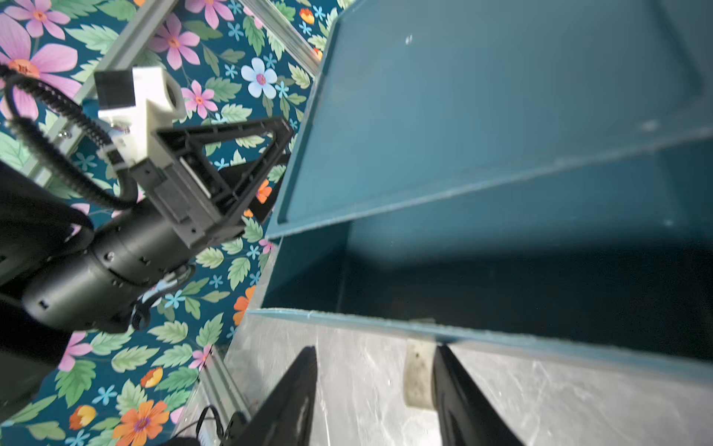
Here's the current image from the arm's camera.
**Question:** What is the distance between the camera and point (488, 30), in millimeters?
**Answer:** About 103 mm

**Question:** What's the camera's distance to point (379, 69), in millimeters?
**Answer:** About 144 mm

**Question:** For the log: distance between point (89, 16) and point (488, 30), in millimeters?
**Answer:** About 686 mm

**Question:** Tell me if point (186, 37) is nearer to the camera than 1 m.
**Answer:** Yes

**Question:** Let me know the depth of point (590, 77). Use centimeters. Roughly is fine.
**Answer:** About 7 cm

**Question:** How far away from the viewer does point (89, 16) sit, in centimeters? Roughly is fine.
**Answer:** About 44 cm

